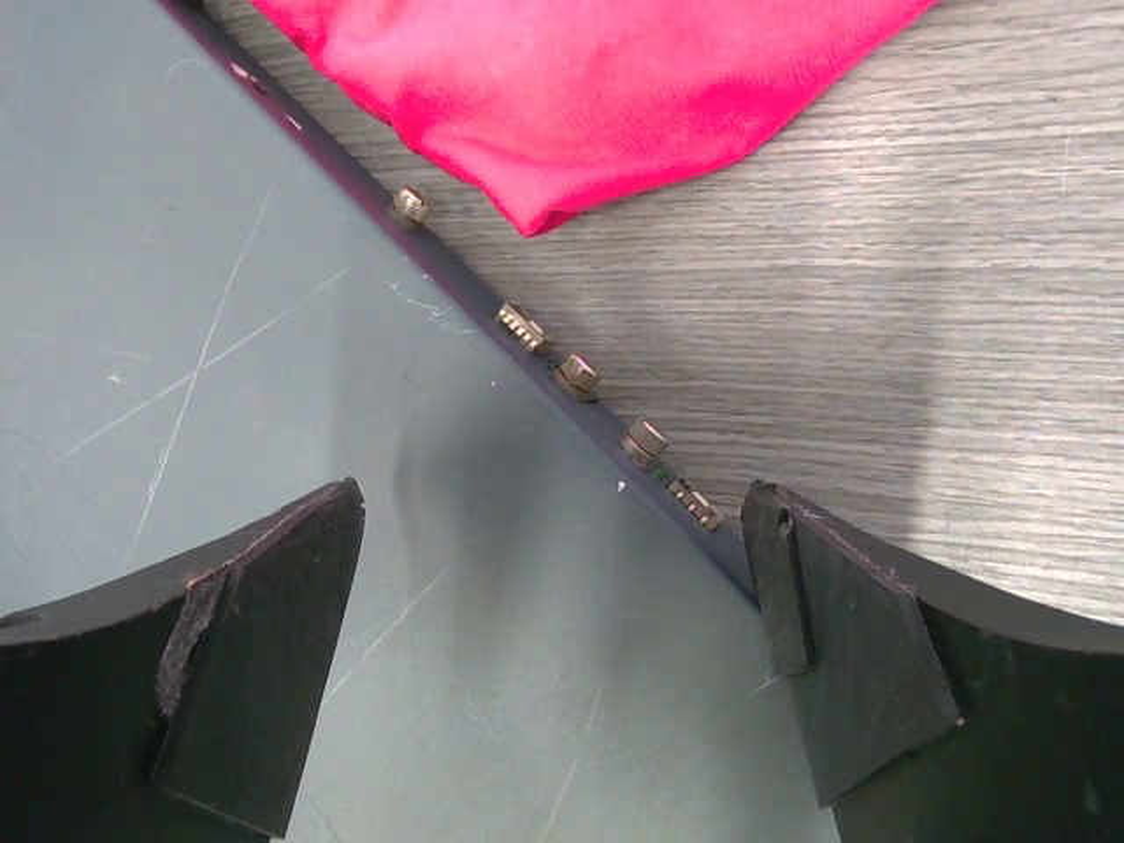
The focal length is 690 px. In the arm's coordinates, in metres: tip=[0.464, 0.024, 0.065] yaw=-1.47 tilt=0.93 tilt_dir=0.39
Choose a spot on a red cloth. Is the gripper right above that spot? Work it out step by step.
Red cloth: at (564, 106)
Where the gripper would land: (563, 500)
Offset right in the image ≈ -0.006 m
Offset up in the image ≈ 0.098 m
Image right, in the arm's axes = (cos(yaw), sin(yaw)) = (cos(-1.47), sin(-1.47)) = (0.101, -0.995)
Image up, in the arm's axes = (-sin(yaw), cos(yaw)) = (0.995, 0.101)
Move = offset right × image right + offset up × image up = -0.006 × (0.101, -0.995) + 0.098 × (0.995, 0.101) = (0.097, 0.016) m
New position = tip + move = (0.464, 0.024) + (0.097, 0.016) = (0.561, 0.040) m
Distance to move = √(0.097² + 0.016²) = 0.098 m
Lined up (within 0.02 m)? 0.098 ≥ 0.02, so no
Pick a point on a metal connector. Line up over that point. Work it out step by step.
Metal connector: at (540, 341)
Where the gripper would land: (563, 500)
Offset right in the image ≈ -0.010 m
Offset up in the image ≈ 0.037 m
Image right, in the arm's axes = (cos(yaw), sin(yaw)) = (cos(-1.47), sin(-1.47)) = (0.101, -0.995)
Image up, in the arm's axes = (-sin(yaw), cos(yaw)) = (0.995, 0.101)
Move = offset right × image right + offset up × image up = -0.010 × (0.101, -0.995) + 0.037 × (0.995, 0.101) = (0.036, 0.014) m
New position = tip + move = (0.464, 0.024) + (0.036, 0.014) = (0.500, 0.038) m
Distance to move = √(0.036² + 0.014²) = 0.039 m
Lined up already (within 0.02 m)? 0.039 ≥ 0.02, so no
